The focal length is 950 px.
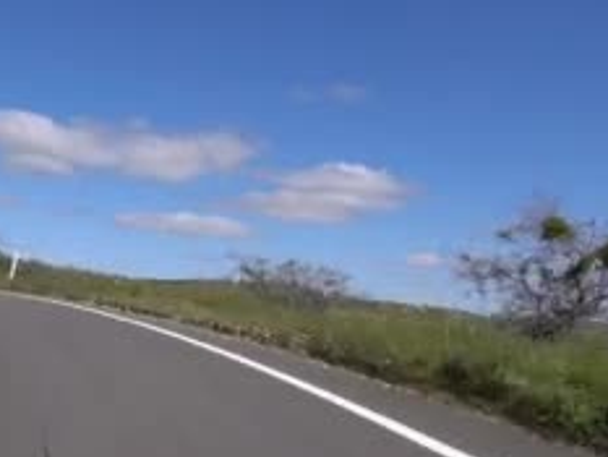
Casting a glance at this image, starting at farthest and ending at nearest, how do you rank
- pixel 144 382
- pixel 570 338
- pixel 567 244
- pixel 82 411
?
1. pixel 567 244
2. pixel 570 338
3. pixel 144 382
4. pixel 82 411

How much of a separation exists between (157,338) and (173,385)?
519 cm

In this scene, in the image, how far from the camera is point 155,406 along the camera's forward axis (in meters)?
8.09

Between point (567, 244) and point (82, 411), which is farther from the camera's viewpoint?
point (567, 244)

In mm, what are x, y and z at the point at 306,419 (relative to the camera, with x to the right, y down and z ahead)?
(16, 1563, 7798)

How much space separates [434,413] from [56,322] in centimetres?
964

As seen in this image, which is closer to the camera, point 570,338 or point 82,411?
point 82,411

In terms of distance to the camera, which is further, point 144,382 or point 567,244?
point 567,244

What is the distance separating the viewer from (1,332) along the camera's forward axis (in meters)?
14.2

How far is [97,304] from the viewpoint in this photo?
23088 mm

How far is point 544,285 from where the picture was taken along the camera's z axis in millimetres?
16805

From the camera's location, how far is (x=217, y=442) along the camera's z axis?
6675 millimetres

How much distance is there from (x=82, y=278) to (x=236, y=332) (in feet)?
50.4

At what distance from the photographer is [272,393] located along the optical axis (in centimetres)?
920

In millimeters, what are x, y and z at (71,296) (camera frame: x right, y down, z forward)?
(-6254, 1815, 25069)

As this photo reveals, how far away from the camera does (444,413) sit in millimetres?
8495

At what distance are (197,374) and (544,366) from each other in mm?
3566

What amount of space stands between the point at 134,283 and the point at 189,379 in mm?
19111

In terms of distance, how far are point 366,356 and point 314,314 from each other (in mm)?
5074

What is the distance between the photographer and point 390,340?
39.7 ft

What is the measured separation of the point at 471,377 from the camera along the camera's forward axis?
387 inches

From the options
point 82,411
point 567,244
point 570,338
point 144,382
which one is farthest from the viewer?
point 567,244

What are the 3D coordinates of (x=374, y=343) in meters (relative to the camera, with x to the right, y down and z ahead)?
(0.87, 1.47, 12.27)
